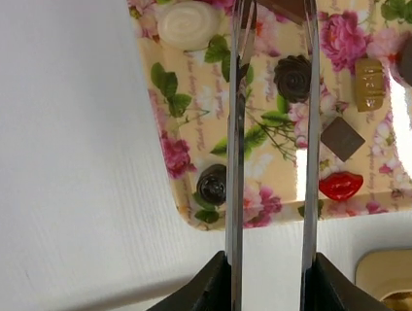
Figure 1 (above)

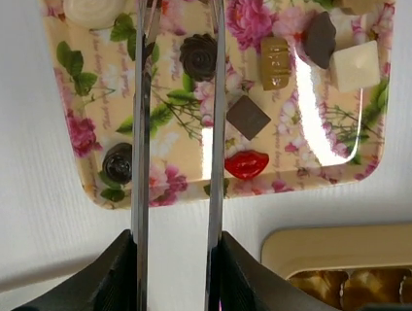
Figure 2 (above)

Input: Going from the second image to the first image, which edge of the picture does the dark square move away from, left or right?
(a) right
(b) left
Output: (b) left
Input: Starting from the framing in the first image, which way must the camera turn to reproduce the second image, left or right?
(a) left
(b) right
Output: (b) right
